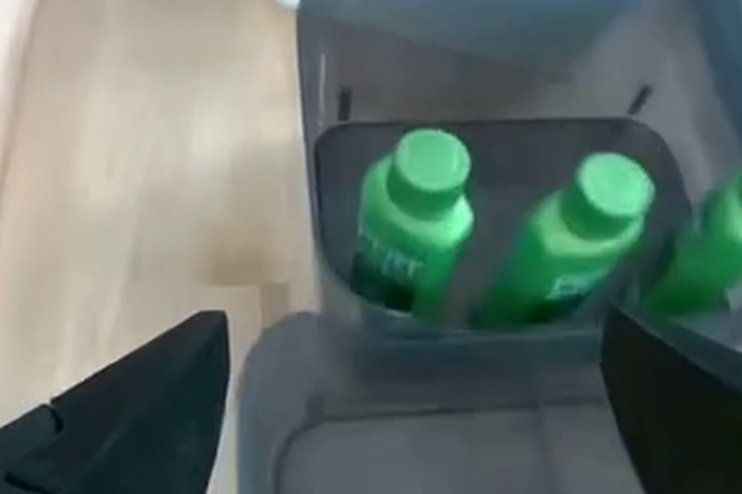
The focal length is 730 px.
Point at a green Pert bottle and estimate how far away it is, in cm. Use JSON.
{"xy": [415, 211], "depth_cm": 21.4}
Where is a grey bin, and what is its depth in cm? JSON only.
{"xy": [439, 426], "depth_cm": 27.2}
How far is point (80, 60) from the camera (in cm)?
34.0
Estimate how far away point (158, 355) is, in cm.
8.7
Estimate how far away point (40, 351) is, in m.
0.269
